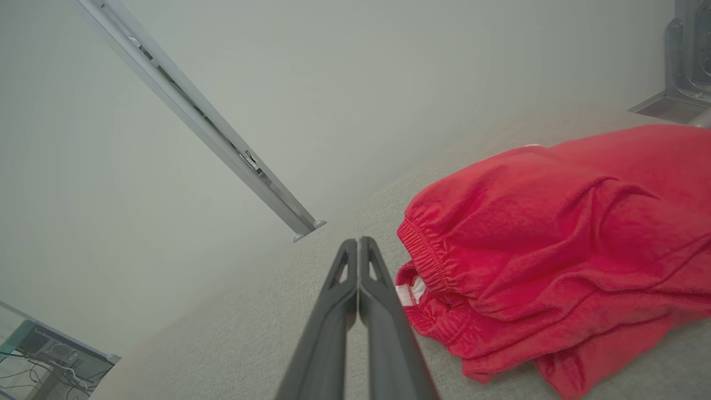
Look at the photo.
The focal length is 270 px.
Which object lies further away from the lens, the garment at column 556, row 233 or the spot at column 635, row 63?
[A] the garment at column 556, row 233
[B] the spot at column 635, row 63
[B] the spot at column 635, row 63
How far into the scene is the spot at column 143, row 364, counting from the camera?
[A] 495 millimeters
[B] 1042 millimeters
[A] 495 millimeters
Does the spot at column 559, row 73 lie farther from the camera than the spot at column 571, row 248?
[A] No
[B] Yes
[B] Yes
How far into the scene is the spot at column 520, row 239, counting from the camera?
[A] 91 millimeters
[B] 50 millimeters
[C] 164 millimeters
[C] 164 millimeters
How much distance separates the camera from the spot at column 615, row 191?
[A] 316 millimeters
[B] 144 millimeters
[B] 144 millimeters
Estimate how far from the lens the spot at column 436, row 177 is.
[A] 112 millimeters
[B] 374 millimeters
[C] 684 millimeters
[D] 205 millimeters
[B] 374 millimeters
